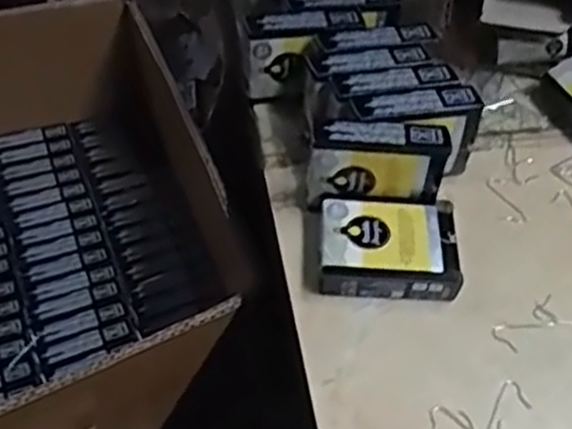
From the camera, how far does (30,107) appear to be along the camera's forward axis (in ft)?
2.583

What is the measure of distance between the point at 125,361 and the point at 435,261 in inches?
7.01

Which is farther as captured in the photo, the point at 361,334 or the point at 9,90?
the point at 9,90

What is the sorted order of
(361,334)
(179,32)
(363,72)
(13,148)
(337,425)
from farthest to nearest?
(179,32), (13,148), (363,72), (361,334), (337,425)

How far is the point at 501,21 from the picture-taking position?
47.1 centimetres

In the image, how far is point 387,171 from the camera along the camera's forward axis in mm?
404

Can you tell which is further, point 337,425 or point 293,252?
point 293,252

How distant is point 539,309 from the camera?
0.392 meters

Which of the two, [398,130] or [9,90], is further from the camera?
[9,90]

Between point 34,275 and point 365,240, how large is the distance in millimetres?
322

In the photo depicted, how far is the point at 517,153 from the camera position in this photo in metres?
0.471

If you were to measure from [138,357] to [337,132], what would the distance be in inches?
6.57

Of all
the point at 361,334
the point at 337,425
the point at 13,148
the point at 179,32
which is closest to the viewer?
the point at 337,425

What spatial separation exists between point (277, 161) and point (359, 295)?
4.40 inches

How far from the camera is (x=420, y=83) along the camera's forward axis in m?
0.429

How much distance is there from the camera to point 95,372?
41.5 centimetres

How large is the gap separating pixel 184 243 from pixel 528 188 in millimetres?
278

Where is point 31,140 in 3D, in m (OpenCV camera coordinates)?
(-0.232, -0.068, 0.704)

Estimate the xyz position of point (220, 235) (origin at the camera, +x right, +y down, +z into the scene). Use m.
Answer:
(-0.052, 0.017, 0.610)

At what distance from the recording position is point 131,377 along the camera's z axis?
17.21 inches

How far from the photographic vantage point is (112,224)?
0.646 m

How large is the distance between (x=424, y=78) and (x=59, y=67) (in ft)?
1.384

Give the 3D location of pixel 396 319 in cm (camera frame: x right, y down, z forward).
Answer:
(5.7, 5.4, 39.1)
